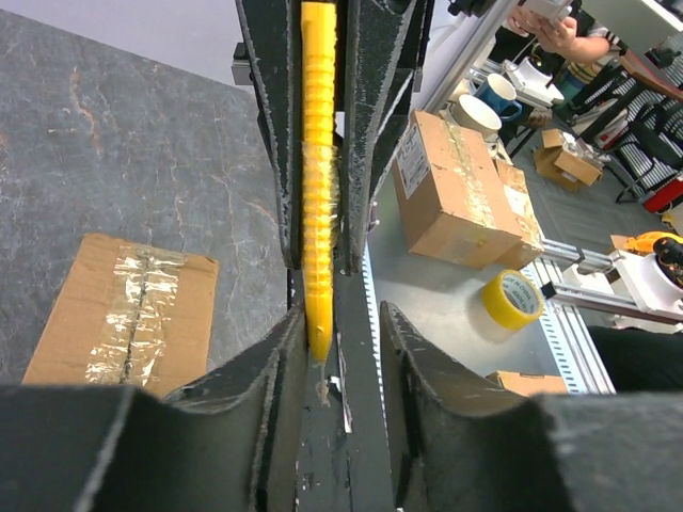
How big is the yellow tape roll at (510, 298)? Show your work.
Physical size ≈ 9.0 cm
Edge pixels: (495, 279), (530, 322)
Size in pixels = √((530 − 495)² + (322 − 279)²) = 55 px
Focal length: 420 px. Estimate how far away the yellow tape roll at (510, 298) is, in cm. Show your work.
Distance from the camera = focal length × physical size ÷ size in pixels = 420 × 9.0 ÷ 55 = 68.7 cm
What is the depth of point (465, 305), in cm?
69.1
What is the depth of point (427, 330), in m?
0.605
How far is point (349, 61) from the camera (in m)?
0.120
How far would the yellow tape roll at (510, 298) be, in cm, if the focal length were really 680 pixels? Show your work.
Distance from the camera = focal length × physical size ÷ size in pixels = 680 × 9.0 ÷ 55 = 111.3 cm
